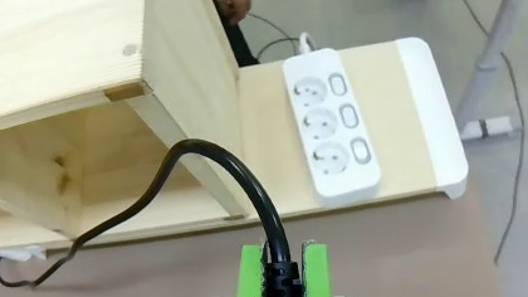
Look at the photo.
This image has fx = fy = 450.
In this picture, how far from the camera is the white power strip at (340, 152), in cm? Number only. 46
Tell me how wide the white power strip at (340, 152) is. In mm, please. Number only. 68
